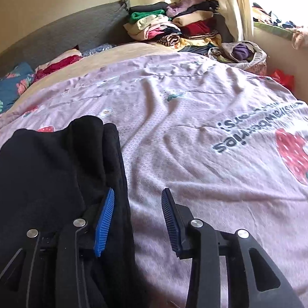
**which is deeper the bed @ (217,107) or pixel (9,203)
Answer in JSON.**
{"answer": "bed @ (217,107)"}

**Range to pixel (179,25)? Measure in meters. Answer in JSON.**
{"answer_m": 1.125}

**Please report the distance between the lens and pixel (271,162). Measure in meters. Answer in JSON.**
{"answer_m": 0.151}

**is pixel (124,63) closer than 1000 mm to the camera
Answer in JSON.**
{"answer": true}

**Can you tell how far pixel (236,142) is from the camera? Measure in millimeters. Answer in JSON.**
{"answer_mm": 184}

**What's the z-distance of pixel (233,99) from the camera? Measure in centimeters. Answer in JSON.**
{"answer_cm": 25.7}

